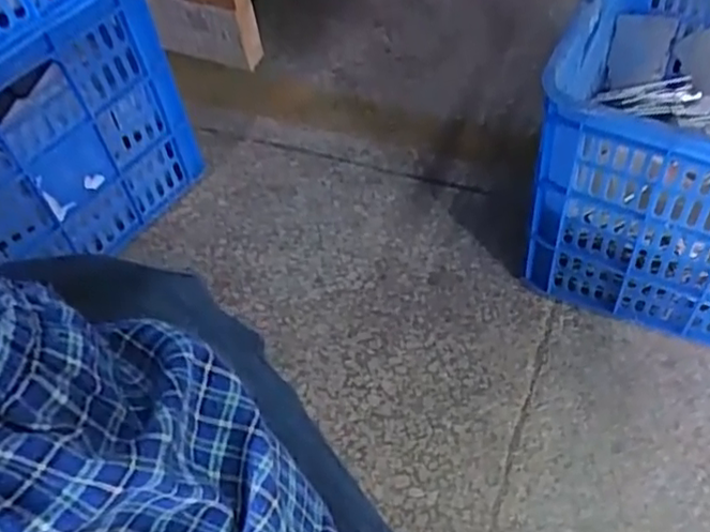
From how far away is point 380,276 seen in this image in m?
0.817

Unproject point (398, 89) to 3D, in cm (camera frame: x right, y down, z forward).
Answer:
(7.1, -24.7, 105.4)

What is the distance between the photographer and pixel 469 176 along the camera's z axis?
0.888 m

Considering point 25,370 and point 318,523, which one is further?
point 318,523

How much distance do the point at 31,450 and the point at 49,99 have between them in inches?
25.51

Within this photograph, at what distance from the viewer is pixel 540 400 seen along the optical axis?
0.689 metres

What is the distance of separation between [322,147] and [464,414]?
429mm

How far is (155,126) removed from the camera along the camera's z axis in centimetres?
84.1

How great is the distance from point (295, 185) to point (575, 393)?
17.27 inches

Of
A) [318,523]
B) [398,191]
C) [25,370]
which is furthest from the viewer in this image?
[398,191]

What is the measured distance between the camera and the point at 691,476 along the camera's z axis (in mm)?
616

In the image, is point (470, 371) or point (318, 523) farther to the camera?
point (470, 371)

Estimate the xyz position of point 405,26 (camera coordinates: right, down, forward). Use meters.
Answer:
(0.084, -0.350, 1.109)

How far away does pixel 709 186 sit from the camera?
0.576 m

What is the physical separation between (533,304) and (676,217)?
0.642ft

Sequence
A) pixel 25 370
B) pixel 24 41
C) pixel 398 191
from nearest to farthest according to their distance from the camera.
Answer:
pixel 25 370
pixel 24 41
pixel 398 191

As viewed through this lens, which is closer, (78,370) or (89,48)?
(78,370)

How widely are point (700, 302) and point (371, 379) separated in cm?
35.0

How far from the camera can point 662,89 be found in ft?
2.706

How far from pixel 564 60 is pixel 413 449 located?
0.384 m

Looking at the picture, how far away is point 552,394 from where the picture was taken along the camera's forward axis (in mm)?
693

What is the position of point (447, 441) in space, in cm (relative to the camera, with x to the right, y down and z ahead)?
(9.4, 17.7, 67.4)

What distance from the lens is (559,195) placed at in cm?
65.9
